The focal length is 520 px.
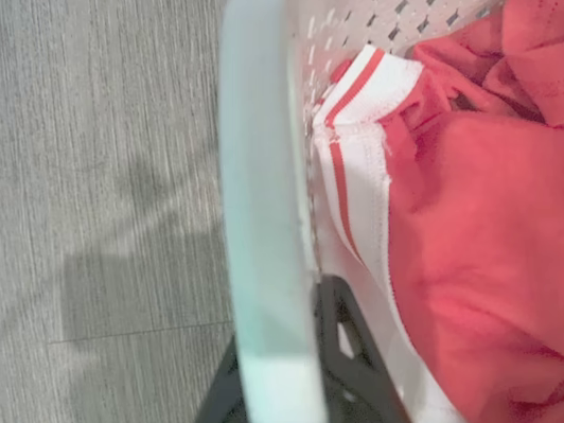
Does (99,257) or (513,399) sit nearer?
(513,399)

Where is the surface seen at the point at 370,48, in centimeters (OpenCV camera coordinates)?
(2.9, -5.3, 16.8)

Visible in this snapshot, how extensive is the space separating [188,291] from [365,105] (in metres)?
0.13

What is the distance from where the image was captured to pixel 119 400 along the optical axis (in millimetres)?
250

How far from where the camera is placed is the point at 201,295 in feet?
0.82

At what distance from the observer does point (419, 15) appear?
0.17m

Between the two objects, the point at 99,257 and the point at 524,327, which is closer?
the point at 524,327

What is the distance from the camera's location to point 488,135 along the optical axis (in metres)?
0.18

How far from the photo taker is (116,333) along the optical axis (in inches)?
9.84

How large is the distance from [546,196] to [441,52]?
6.5 centimetres

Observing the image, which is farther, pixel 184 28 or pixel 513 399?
pixel 184 28

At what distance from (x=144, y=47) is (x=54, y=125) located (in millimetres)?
56

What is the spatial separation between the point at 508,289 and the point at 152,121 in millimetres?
173

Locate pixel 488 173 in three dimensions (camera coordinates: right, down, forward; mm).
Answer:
(71, -13, 174)

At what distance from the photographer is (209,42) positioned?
250mm

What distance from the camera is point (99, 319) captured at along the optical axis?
250 mm

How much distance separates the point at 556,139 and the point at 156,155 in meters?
0.17

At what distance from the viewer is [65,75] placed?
0.25 metres

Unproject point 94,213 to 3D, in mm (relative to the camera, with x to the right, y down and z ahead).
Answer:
(-87, 1, 250)

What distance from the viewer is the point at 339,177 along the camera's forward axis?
6.31 inches

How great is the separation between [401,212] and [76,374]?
0.18 metres
